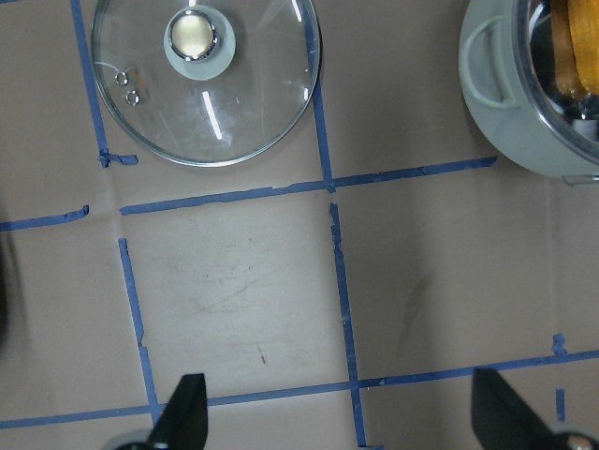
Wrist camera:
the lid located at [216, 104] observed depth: 46.4 cm.
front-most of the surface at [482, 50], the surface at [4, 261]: The surface at [482, 50].
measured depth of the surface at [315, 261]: 48.8 cm.
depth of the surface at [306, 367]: 50.7 cm.
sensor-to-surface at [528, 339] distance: 49.8 cm.
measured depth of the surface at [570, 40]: 39.7 cm.
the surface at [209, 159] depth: 47.3 cm.
